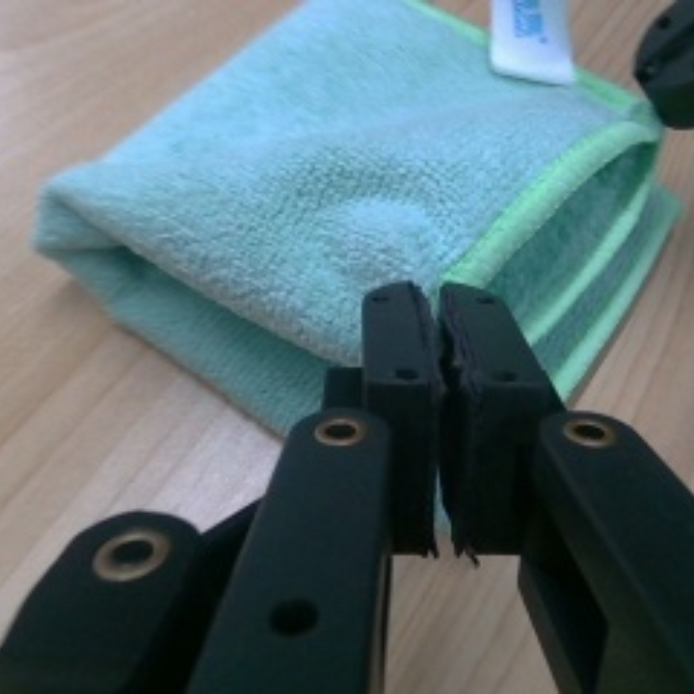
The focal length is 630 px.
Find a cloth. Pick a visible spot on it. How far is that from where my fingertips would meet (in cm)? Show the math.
Where the fingertips would meet: at (415, 320), depth: about 10.8 cm
Cloth: at (354, 166), depth: about 13.5 cm
Forward = object depth - fingertip depth = 13.5 - 10.8 = 2.7 cm
Right of the fingertips: about -1.2 cm
Down from the fingertips: about -3.4 cm
Straight-line distance = sqrt(forward^2 + right^2 + down^2) = sqrt(2.7^2 + (-1.2)^2 + (-3.4)^2) = 4.5 cm
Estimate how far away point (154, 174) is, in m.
0.133
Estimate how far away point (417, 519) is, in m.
0.082
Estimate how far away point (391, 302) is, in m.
0.101
